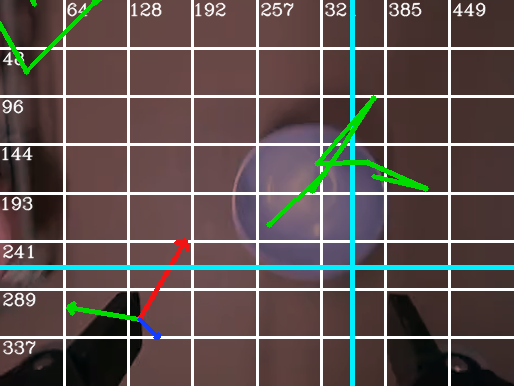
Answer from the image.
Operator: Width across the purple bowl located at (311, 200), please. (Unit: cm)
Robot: 14.2 cm.
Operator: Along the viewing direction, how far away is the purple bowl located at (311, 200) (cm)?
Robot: 41.7 cm.
